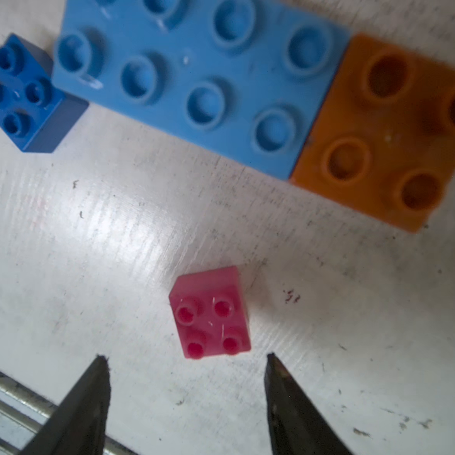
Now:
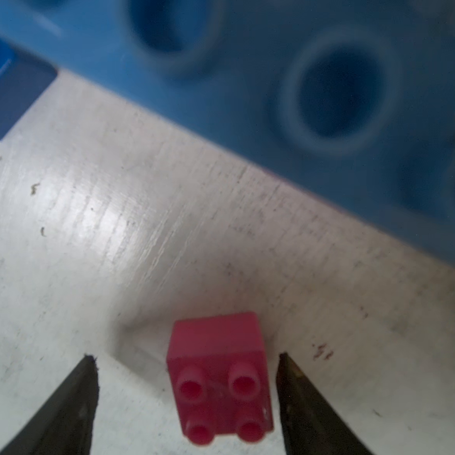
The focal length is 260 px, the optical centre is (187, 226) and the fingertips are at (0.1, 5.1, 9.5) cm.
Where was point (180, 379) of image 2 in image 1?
[178, 307]
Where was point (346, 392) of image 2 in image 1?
[315, 330]
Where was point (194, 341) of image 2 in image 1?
[190, 284]
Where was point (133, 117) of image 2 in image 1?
[140, 129]
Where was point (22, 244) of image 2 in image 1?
[67, 225]
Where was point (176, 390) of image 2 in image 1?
[175, 316]
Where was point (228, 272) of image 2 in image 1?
[214, 236]
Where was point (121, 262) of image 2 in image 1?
[136, 233]
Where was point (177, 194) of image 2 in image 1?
[173, 180]
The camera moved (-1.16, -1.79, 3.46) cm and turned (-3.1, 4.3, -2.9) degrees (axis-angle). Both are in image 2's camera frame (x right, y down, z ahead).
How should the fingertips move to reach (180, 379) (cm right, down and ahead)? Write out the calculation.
Match in image 1: (178, 307)
Lens distortion: small
Without the rotation = (178, 307) rotated by (3.1, -4.3, 2.9) degrees = (155, 291)
Shift in y = 291 - 379 = -88 px
Pixels from centre = 291 - 226 = 65 px
Depth = (focal length * move down - pixels from centre * move ahead) / shift = (260 * (-1.79) - 65 * 3.46) / (-88) = (-465.4 - 224.9) / (-88) = -690.3 / (-88) = 7.8 cm
Right of the camera ~ -0.2 cm
Down from the camera ~ 4.3 cm
Offset = (right, down, depth) - fingertips = (-0.2, 4.3, 7.8) - (0.1, 5.1, 9.5) = (-0.3, -0.8, -1.7) cm
If I closed now, would that point be between the fingertips? maybe
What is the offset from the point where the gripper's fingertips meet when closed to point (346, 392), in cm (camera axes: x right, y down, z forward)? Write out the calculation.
Match in image 1: (315, 330)
Lens distortion: small
Without the rotation = (315, 330) rotated by (3.1, -4.3, 2.9) degrees = (285, 316)
Shift in y = 316 - 392 = -76 px
Pixels from centre = 316 - 226 = 90 px
Depth = (focal length * move down - pixels from centre * move ahead) / shift = (260 * (-1.79) - 90 * 3.46) / (-76) = (-465.4 - 311.4) / (-76) = -776.8 / (-76) = 10.2 cm
Right of the camera ~ 6.2 cm
Down from the camera ~ 6.1 cm
Offset = (right, down, depth) - fingertips = (6.2, 6.1, 10.2) - (0.1, 5.1, 9.5) = (6.1, 1.0, 0.7) cm
If I closed now, would that point be between the fingertips? no
